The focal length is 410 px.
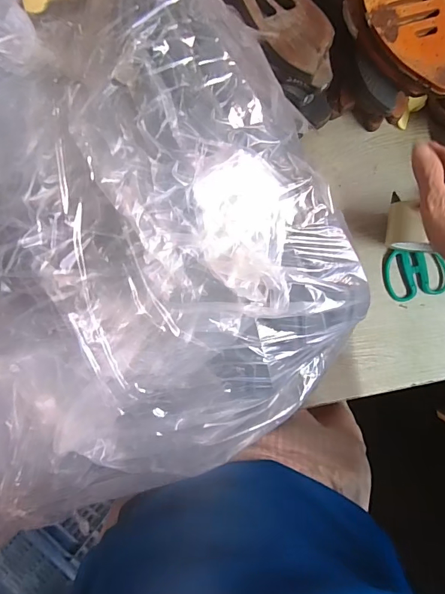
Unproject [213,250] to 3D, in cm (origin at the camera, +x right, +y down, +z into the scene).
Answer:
(-0.4, -2.9, 25.6)

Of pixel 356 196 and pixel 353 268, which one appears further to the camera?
pixel 356 196

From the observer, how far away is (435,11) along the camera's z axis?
41.9 centimetres

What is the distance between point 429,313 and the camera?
0.557 m

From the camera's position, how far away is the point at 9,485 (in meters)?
0.278

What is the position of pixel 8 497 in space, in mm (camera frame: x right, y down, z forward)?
(-133, 127, 284)

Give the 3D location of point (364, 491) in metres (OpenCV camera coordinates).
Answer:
(0.152, 0.206, 0.428)

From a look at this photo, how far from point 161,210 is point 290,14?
1.108 ft

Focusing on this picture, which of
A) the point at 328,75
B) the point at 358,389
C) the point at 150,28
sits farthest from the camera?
the point at 358,389

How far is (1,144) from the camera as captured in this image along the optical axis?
250 mm

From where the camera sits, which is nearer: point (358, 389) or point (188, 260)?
point (188, 260)

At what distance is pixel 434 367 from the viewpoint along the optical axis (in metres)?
0.555

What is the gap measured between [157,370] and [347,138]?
48.3cm

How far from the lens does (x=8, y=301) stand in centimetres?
25.0

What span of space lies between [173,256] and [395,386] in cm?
44.0

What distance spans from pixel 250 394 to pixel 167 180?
15.3 cm

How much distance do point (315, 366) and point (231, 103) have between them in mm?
219

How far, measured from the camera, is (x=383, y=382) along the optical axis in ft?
1.844

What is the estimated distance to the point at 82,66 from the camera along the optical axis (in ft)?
0.823

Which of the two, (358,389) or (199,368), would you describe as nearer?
(199,368)

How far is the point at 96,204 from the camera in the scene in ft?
0.837

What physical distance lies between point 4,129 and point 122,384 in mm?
165

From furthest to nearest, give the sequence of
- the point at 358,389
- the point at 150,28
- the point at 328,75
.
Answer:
the point at 358,389
the point at 328,75
the point at 150,28
